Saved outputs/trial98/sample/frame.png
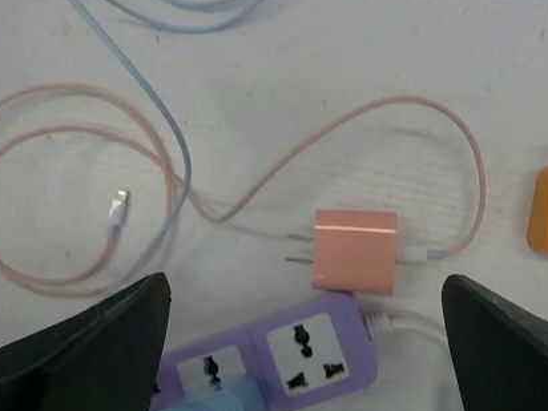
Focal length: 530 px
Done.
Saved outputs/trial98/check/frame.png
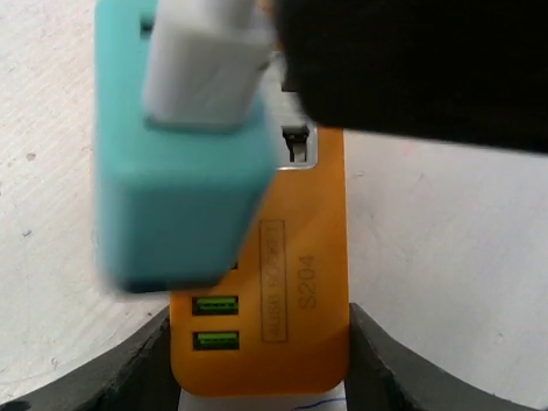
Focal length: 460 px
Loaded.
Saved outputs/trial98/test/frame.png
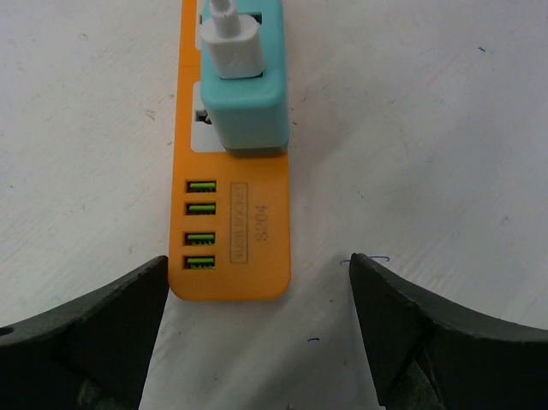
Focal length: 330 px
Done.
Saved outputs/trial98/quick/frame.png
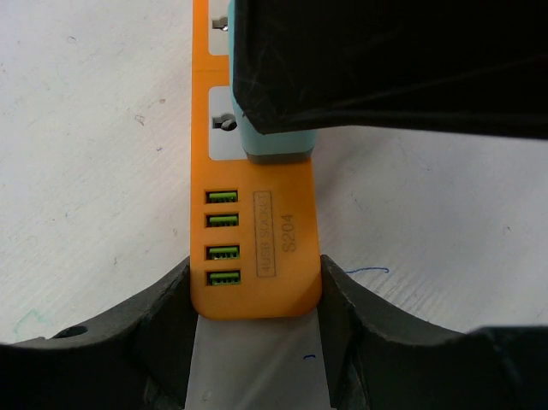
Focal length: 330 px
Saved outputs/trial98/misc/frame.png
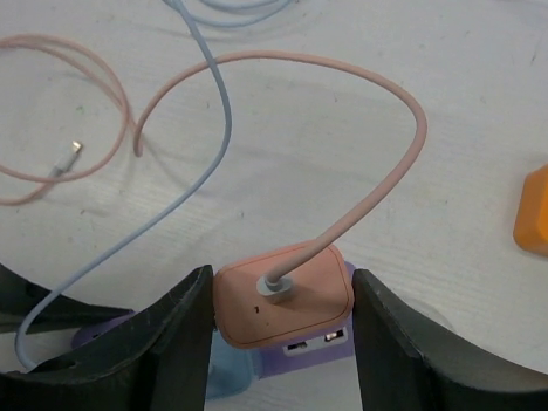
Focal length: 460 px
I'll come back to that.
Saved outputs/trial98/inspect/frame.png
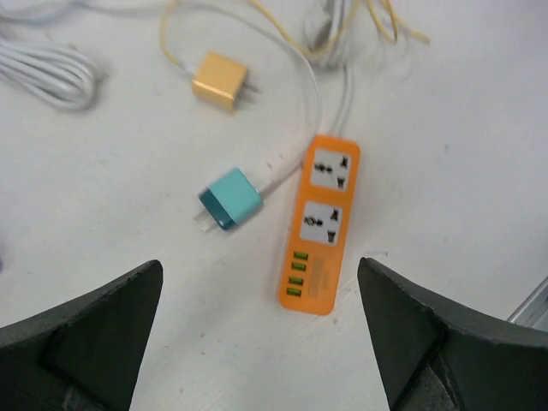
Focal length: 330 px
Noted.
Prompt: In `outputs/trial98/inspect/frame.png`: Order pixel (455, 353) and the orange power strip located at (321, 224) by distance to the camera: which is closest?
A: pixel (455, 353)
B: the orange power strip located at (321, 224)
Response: A

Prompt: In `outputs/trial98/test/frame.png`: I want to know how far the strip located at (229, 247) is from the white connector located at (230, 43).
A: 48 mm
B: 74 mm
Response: B

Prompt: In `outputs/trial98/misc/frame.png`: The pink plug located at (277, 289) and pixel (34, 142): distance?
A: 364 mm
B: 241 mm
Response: B

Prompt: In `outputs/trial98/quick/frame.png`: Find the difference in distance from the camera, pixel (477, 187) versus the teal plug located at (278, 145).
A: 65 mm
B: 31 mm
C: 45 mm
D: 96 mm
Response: C

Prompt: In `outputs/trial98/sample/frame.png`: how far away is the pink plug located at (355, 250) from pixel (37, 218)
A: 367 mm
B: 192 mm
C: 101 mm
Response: B

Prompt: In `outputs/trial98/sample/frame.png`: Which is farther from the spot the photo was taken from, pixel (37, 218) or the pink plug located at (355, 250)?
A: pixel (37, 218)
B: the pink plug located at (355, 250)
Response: A

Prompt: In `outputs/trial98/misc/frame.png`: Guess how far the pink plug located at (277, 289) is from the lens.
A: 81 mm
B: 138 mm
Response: B

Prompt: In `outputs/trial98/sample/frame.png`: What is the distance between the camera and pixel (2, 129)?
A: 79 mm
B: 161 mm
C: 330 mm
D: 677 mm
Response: C

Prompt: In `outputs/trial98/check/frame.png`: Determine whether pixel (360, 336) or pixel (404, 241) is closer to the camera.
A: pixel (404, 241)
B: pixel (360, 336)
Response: B

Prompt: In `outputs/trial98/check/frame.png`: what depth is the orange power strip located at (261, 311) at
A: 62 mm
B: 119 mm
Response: B

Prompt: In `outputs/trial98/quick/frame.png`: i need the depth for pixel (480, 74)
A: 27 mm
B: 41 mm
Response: B

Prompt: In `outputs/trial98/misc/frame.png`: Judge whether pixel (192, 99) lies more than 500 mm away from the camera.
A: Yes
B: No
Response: B

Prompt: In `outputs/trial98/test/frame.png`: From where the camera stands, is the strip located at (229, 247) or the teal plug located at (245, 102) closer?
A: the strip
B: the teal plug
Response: B

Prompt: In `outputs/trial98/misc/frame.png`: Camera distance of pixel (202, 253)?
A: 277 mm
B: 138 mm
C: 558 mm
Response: A

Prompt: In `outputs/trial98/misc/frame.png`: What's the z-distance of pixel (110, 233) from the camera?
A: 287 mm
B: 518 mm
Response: A

